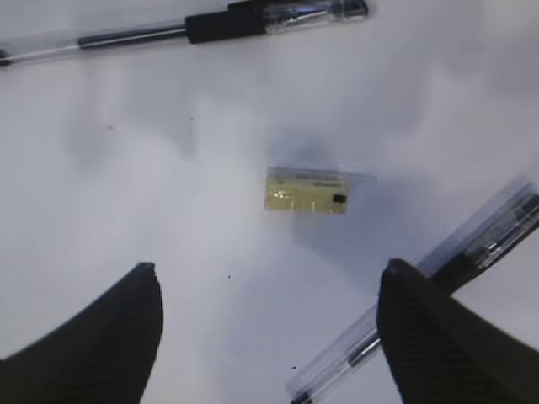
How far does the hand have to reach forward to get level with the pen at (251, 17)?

6.9 cm.

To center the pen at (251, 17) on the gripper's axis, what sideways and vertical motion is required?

Left by 0.4 cm, up by 6.7 cm.

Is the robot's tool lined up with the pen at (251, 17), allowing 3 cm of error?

No

